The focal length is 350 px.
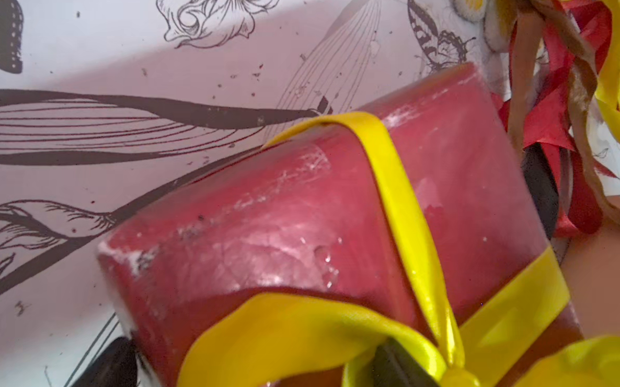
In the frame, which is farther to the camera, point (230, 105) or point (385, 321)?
point (230, 105)

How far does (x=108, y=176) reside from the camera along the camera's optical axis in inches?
5.17

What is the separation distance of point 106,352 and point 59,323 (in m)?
0.056

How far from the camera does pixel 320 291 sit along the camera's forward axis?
90 mm

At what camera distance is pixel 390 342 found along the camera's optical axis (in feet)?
0.315

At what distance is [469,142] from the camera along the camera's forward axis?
11.8cm

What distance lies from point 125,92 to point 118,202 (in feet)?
0.144

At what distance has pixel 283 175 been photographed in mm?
88

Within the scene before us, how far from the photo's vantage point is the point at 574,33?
26.4cm

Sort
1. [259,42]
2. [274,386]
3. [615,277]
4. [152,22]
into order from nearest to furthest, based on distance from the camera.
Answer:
[274,386] < [152,22] < [259,42] < [615,277]

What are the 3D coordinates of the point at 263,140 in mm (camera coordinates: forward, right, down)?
(170, -24, -25)

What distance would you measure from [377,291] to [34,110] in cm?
13.4

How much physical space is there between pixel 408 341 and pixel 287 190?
0.046 metres

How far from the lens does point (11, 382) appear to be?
0.368ft

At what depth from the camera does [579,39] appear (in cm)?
26.5

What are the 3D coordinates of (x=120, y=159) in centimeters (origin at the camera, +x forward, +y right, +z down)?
(13.4, -7.8, -1.3)

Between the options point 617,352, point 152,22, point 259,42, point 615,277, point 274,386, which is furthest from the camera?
point 615,277

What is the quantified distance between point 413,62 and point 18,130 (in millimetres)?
216

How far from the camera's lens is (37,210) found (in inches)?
4.64

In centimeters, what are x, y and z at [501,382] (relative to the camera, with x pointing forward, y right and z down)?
(12.1, 5.6, 5.2)

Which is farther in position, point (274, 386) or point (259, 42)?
point (259, 42)

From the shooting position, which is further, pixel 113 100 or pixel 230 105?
pixel 230 105

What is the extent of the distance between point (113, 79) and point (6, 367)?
0.347 feet
